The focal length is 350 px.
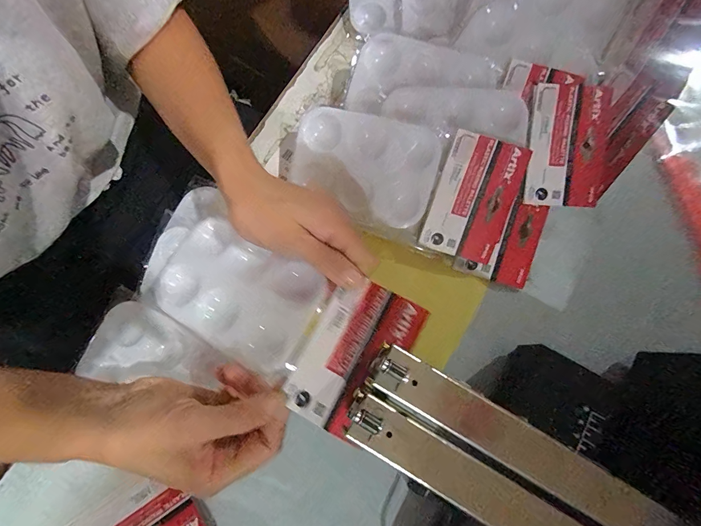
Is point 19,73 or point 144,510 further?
point 144,510

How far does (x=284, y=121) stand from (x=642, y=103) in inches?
12.47

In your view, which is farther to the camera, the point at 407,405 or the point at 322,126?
the point at 322,126

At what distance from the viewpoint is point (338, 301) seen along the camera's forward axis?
23.9cm

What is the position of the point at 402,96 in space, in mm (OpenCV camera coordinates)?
(45, -145, 303)

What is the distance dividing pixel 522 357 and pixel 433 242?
4.64 inches

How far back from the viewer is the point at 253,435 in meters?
0.223

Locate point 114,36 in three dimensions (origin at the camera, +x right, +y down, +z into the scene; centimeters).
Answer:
(-17.1, -16.4, 24.3)

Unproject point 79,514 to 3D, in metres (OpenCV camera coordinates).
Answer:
(-0.216, 0.201, 0.267)

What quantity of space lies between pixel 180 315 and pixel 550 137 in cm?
33.5

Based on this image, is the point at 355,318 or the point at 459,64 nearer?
the point at 355,318

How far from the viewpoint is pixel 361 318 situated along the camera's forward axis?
23.7cm

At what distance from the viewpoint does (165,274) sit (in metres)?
0.261

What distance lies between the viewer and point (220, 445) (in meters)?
0.212

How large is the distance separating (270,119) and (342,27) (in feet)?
0.434

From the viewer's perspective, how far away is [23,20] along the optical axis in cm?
17.7

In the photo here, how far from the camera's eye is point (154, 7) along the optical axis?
24.9 cm

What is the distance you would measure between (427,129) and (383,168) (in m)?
0.047

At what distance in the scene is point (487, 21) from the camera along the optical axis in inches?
12.52

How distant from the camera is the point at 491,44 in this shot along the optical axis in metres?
0.321

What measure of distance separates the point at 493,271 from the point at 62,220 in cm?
36.8
